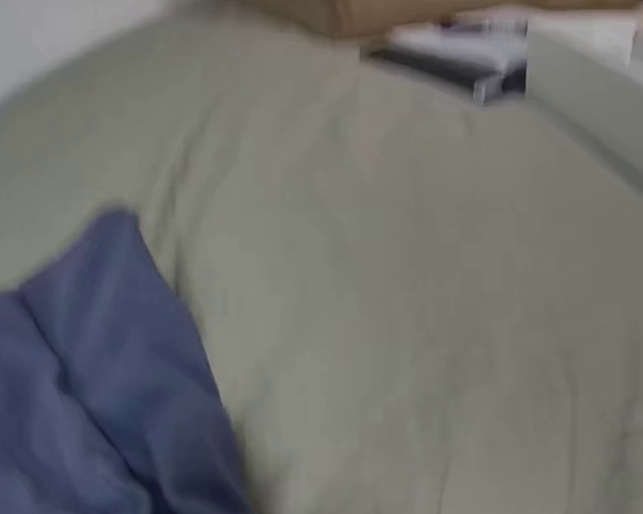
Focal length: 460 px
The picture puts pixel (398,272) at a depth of 23.8 centimeters.
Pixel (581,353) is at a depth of 18.9 centimeters.
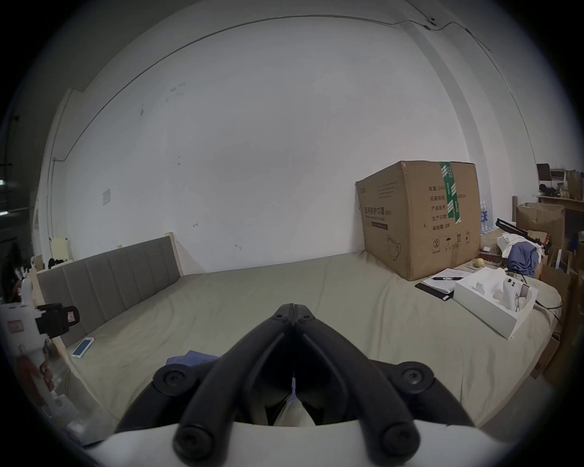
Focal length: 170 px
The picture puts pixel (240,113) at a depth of 111.3 centimeters.
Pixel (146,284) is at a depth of 85.6 centimeters.
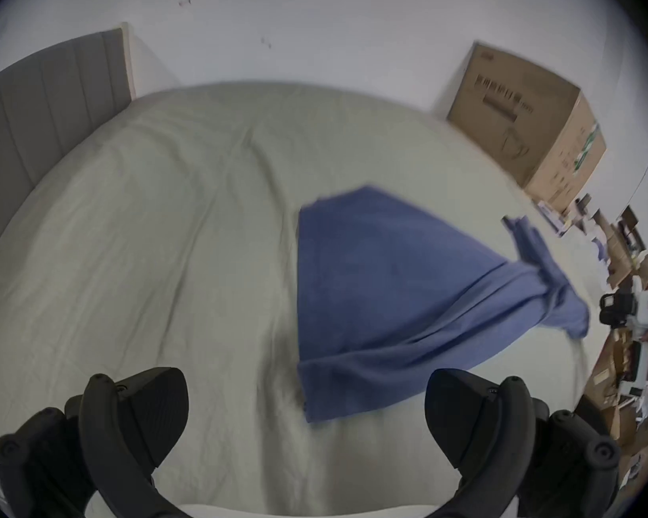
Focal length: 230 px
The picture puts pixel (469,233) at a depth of 31.5 centimeters.
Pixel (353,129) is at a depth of 46.5 centimeters.
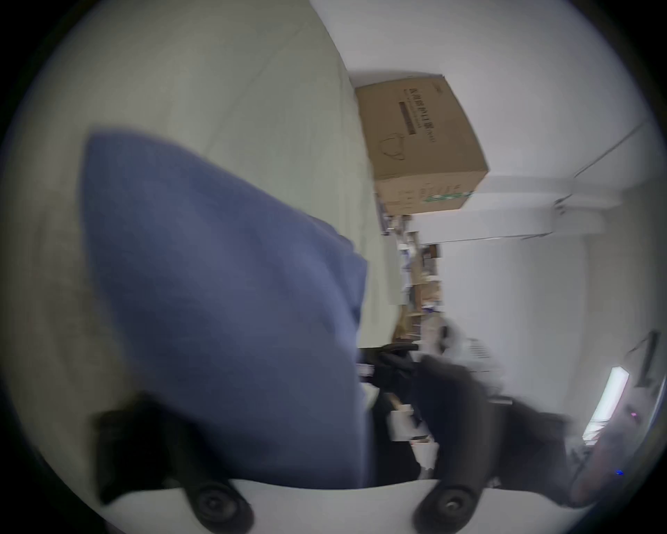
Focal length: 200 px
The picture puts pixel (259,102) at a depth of 11.7 centimeters.
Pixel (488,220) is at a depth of 254.2 centimeters.
